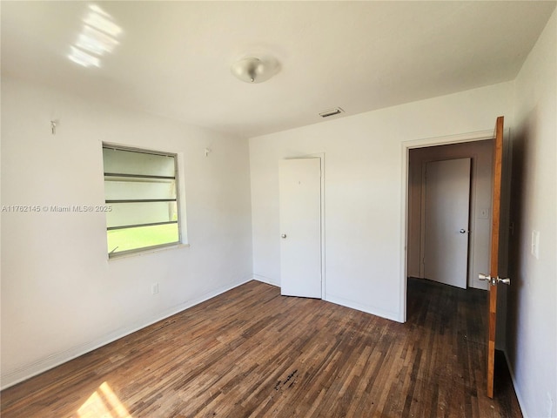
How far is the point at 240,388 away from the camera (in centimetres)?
178

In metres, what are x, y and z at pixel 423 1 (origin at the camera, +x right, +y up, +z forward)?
(0.73, 1.05, 1.17)

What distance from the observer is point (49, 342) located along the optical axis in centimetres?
202

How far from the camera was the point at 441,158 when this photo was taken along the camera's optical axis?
372 centimetres

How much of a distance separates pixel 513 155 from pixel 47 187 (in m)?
4.00

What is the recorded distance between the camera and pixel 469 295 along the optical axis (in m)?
3.30

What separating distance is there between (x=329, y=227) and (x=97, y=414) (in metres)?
2.73

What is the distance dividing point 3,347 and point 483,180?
18.4 feet

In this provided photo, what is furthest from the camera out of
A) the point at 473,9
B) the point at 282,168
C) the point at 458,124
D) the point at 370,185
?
the point at 282,168

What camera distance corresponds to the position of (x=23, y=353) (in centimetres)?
190

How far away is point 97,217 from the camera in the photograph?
229 cm

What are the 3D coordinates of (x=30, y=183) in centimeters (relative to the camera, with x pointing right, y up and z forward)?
(-204, 21, 190)

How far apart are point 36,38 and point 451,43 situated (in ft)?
8.45

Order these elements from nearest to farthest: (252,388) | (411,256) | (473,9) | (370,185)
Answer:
(473,9) < (252,388) < (370,185) < (411,256)

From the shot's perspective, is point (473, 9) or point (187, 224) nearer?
point (473, 9)

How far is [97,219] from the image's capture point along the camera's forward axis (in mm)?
2287

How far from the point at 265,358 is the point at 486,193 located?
3.76m

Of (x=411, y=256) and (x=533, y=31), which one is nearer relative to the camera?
(x=533, y=31)

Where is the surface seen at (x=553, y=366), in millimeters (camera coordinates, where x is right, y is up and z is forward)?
(1336, -762, 1119)

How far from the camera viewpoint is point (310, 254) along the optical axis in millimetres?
3285

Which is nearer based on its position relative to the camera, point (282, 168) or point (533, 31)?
point (533, 31)

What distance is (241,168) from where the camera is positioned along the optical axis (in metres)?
3.84

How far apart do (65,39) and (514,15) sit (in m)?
2.58
